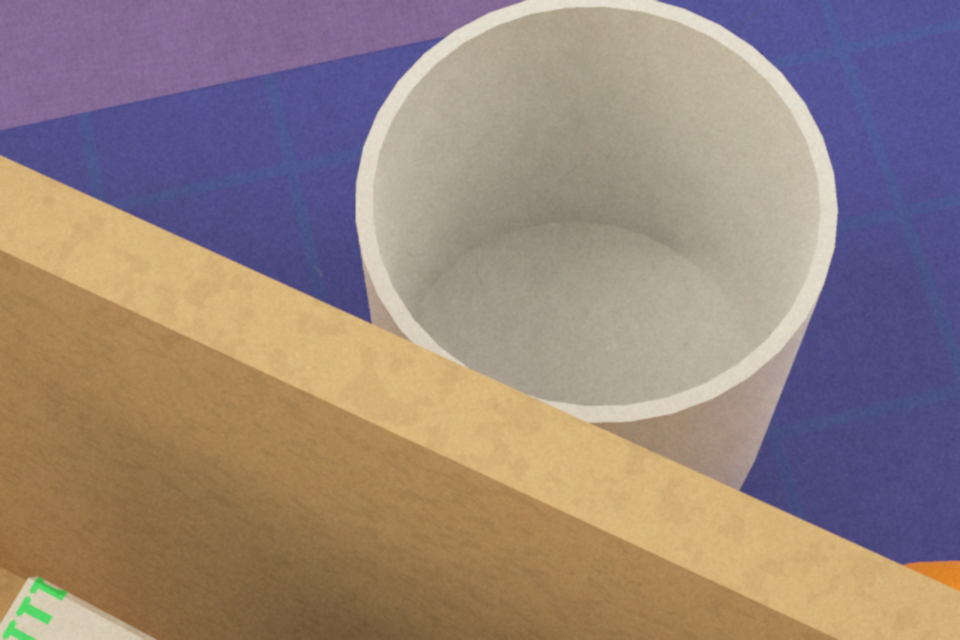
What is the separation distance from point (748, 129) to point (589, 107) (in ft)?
0.124

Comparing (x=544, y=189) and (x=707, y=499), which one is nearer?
(x=707, y=499)

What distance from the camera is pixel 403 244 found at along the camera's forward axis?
0.386m

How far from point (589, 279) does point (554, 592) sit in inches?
8.81

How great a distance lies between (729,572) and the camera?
0.177 metres

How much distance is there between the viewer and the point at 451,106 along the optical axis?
0.363 m

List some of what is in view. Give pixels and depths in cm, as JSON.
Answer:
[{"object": "mug", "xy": [604, 220], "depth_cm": 43.0}]

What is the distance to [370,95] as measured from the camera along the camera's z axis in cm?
45.1

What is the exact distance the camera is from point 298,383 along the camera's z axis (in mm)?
185

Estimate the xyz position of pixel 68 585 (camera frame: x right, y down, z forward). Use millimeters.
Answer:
(-84, 54, 378)

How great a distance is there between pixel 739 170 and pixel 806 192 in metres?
0.034

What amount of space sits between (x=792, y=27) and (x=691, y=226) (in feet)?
0.243

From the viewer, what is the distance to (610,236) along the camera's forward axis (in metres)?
0.431

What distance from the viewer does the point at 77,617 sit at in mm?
227

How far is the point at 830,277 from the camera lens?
1.413ft

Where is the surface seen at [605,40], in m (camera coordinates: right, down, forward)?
(0.024, -0.054, 0.360)

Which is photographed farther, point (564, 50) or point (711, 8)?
point (711, 8)

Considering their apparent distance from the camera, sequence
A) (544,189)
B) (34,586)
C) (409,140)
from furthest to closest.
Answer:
(544,189)
(409,140)
(34,586)
